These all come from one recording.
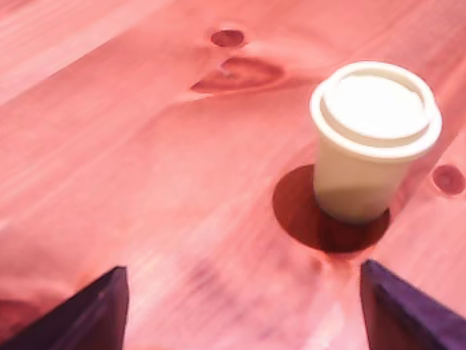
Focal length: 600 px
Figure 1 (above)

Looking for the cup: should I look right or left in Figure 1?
Right
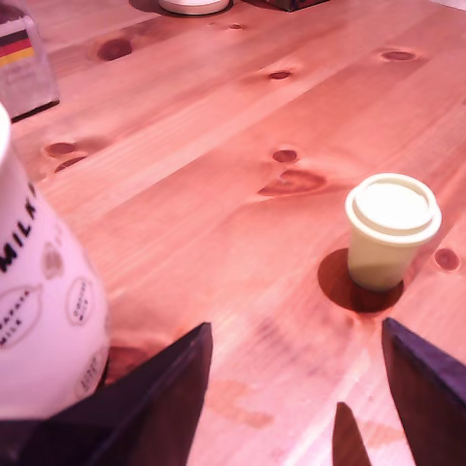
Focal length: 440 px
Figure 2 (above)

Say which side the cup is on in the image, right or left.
Right
